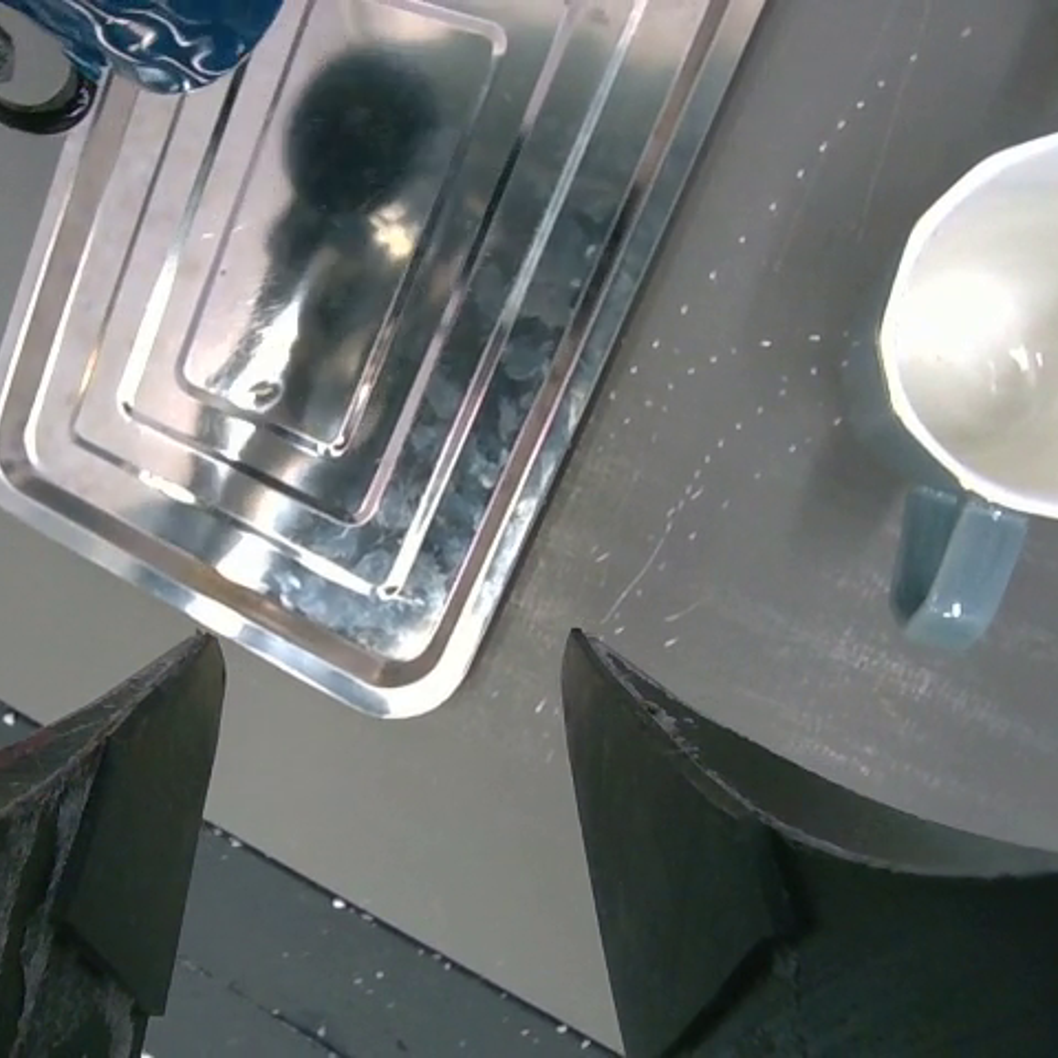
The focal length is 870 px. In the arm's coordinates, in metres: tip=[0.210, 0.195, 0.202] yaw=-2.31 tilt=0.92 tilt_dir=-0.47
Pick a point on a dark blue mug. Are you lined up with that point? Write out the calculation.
Dark blue mug: at (173, 45)
Going straight down, the gripper lands at: (561, 590)
Gap right in the picture ≈ -0.098 m
Gap up in the picture ≈ 0.167 m
Picture right, in the arm's axes = (cos(yaw), sin(yaw)) = (cos(-2.31), sin(-2.31)) = (-0.674, -0.739)
Picture up, in the arm's axes = (-sin(yaw), cos(yaw)) = (0.739, -0.674)
Move = gap right · picture right + gap up · picture up = -0.098 · (-0.674, -0.739) + 0.167 · (0.739, -0.674) = (0.189, -0.040) m
Goal = tip + move = (0.210, 0.195) + (0.189, -0.040) = (0.399, 0.155) m
Length of the move = √(0.189² + (-0.040)²) = 0.193 m
Lined up (within 0.02 m)? 0.193 ≥ 0.02, so no
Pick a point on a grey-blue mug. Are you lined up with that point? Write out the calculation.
Grey-blue mug: at (984, 391)
Going straight down, the gripper lands at: (561, 590)
Gap right in the picture ≈ 0.139 m
Gap up in the picture ≈ 0.069 m
Picture right, in the arm's axes = (cos(yaw), sin(yaw)) = (cos(-2.31), sin(-2.31)) = (-0.674, -0.739)
Picture up, in the arm's axes = (-sin(yaw), cos(yaw)) = (0.739, -0.674)
Move = gap right · picture right + gap up · picture up = 0.139 · (-0.674, -0.739) + 0.069 · (0.739, -0.674) = (-0.043, -0.149) m
Goal = tip + move = (0.210, 0.195) + (-0.043, -0.149) = (0.167, 0.046) m
Length of the move = √((-0.043)² + (-0.149)²) = 0.155 m
Lined up (within 0.02 m)? 0.155 ≥ 0.02, so no
